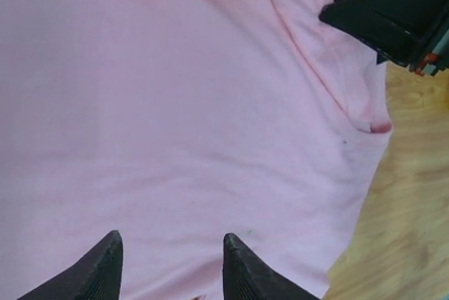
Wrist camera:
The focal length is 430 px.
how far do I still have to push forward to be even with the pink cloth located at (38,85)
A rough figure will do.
Only counting the approach direction, the pink cloth is forward of the fingertip plane by 0.12 m.
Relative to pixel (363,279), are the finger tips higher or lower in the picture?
The finger tips are higher in the picture.
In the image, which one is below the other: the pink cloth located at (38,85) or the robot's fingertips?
The robot's fingertips appear below the pink cloth located at (38,85) in the image.
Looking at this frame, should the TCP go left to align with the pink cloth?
yes
